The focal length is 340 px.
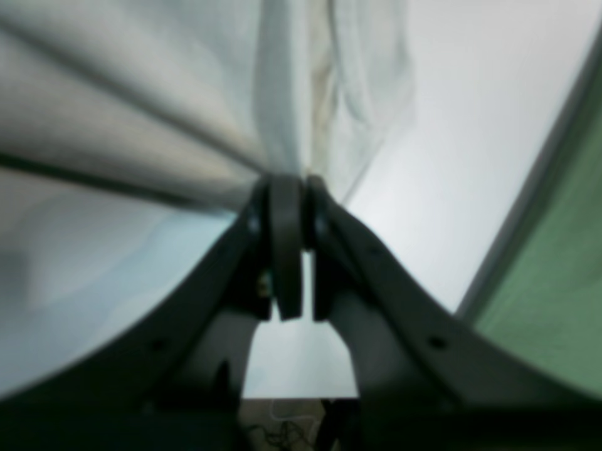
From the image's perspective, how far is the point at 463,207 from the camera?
172mm

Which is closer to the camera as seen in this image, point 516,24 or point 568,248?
point 516,24

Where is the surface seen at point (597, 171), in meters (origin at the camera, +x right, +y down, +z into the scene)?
(0.159, -0.029, 0.182)

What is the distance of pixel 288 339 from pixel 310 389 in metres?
0.037

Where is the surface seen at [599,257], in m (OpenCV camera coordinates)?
(0.188, 0.020, 0.214)

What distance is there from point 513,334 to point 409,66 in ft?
0.595

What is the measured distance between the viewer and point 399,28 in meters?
0.125

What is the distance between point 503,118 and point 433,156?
39 millimetres

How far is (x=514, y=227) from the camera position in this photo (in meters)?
0.186

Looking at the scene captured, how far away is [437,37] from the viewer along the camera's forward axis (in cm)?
13.5

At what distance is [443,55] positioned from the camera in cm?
13.8

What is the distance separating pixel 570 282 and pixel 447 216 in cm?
11.3

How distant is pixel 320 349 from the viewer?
0.180m

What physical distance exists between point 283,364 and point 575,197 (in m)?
0.180

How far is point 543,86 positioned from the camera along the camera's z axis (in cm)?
15.9

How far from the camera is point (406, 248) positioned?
0.172 m

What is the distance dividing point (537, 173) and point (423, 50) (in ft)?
0.316

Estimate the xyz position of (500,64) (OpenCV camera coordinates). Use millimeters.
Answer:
(87, -70, 149)

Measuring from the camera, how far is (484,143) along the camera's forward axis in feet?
0.531
